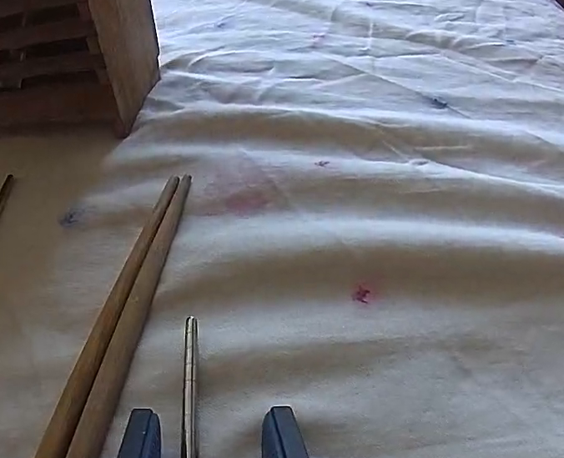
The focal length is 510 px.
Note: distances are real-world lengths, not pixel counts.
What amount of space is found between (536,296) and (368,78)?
5.34 inches

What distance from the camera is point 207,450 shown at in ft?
0.39

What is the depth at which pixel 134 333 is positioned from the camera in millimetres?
142

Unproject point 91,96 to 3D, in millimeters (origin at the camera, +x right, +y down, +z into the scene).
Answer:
(-79, -59, 205)

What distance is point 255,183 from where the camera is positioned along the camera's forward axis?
0.616ft

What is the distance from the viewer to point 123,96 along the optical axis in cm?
21.1

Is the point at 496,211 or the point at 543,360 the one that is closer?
the point at 543,360

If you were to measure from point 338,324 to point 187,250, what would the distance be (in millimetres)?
55

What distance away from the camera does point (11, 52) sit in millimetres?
189

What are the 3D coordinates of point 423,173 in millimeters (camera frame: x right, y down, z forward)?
(53, -22, 188)

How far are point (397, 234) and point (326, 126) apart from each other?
64mm

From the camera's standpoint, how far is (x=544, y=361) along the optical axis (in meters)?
0.13

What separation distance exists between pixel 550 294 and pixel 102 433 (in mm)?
140

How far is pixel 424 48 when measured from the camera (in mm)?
263

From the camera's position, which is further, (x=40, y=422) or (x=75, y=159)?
(x=75, y=159)

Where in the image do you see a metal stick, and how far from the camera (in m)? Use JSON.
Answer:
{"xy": [190, 387], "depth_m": 0.130}

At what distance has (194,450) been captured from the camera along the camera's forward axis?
118 millimetres

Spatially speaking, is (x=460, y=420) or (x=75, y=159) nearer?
(x=460, y=420)
